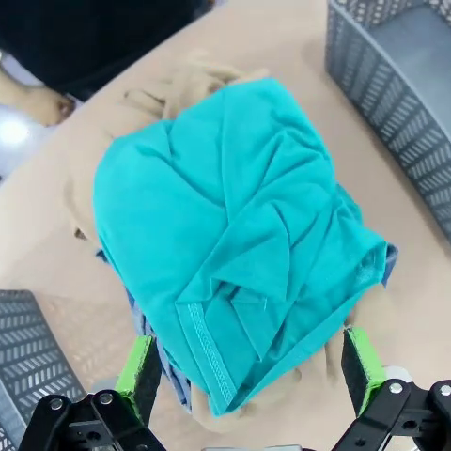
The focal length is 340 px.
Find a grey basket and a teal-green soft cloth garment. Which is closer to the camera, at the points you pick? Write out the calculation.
Grey basket: pixel (437, 72), depth ≈ 33.2 cm
Teal-green soft cloth garment: pixel (245, 254), depth ≈ 21.4 cm
Comparison: 21.4 < 33.2
Closer: teal-green soft cloth garment
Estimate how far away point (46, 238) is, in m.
0.387
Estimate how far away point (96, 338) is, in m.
0.370
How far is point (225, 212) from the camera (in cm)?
21.5
